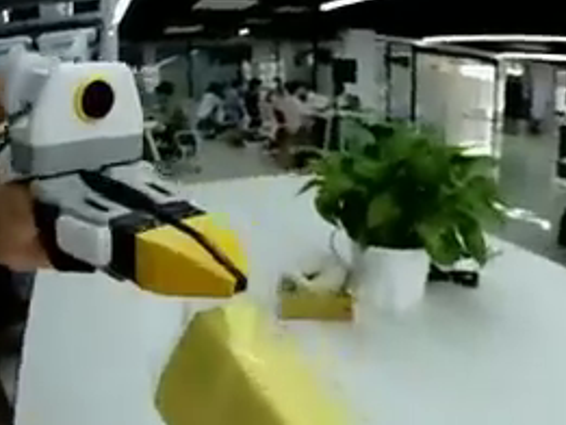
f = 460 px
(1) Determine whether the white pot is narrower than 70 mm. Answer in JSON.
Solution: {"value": false}
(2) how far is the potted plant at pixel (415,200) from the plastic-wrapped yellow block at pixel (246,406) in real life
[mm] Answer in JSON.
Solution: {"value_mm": 602}
